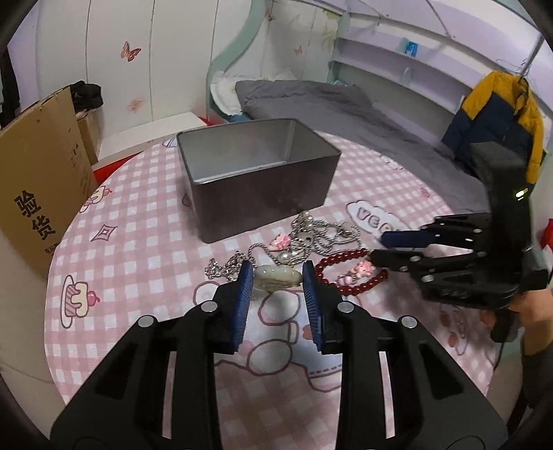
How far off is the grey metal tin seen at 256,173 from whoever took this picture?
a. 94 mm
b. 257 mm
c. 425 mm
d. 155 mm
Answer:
d
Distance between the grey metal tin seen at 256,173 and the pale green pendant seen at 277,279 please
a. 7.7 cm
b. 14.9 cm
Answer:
a
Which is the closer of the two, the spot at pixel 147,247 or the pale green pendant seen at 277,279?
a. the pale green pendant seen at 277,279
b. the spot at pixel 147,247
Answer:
a
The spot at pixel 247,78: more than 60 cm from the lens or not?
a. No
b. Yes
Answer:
b
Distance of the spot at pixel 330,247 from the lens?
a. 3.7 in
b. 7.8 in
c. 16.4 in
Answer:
b
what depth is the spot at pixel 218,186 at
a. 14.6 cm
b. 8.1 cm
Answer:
a
